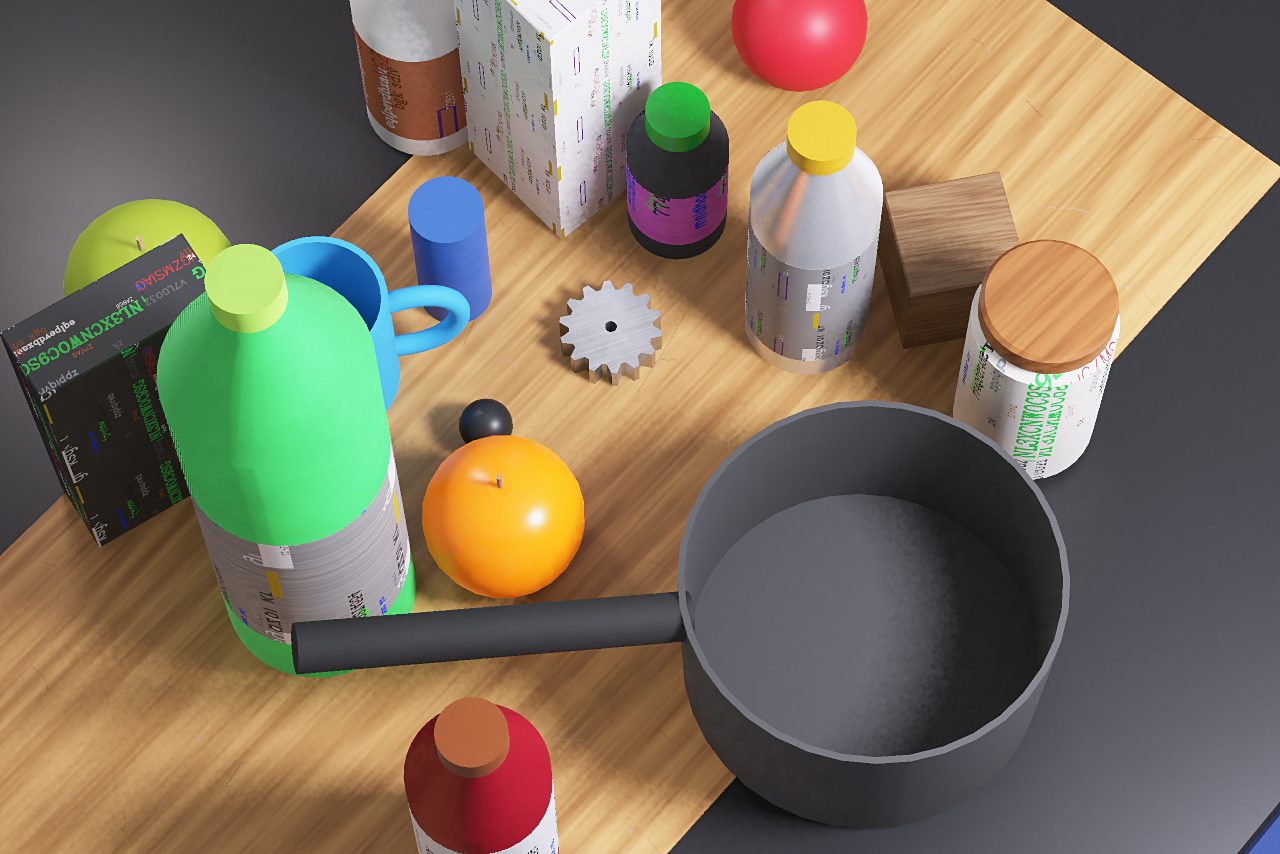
Give the 3D distance separating the jar seen at (1039, 353) and the bottle seen at (677, 173). Use m. Use a full sentence.

The 3D distance between the jar seen at (1039, 353) and the bottle seen at (677, 173) comes to 0.20 m.

What depth does the camera see the jar seen at (1039, 353) at in m? Use a full sentence.

From the lens, the jar seen at (1039, 353) is about 1.46 m away.

Distance of the bottle seen at (677, 173) from the lens in m? Use a full sentence.

The bottle seen at (677, 173) lies at roughly 1.55 m from the camera.

